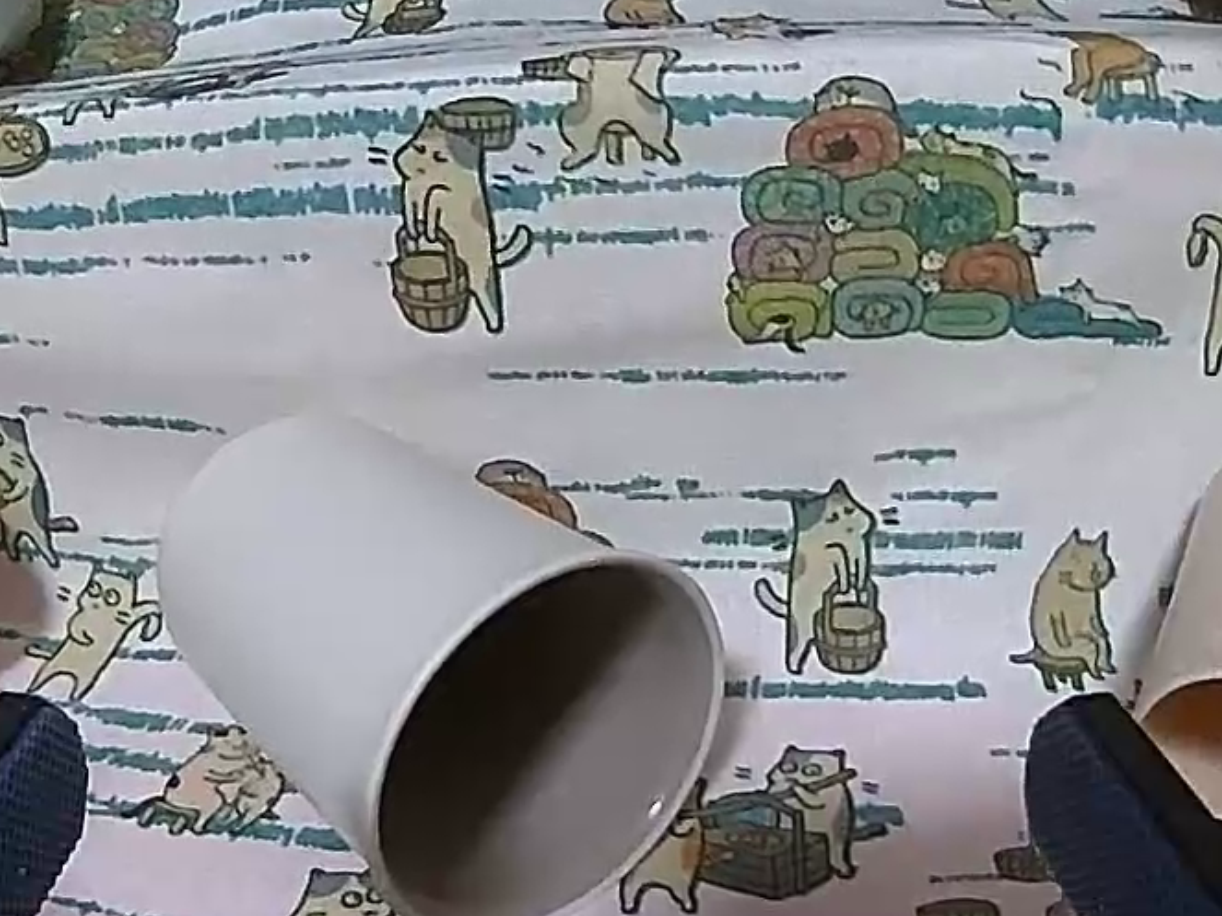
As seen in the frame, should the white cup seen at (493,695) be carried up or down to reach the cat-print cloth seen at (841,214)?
Up
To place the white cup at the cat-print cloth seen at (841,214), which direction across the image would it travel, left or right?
Right
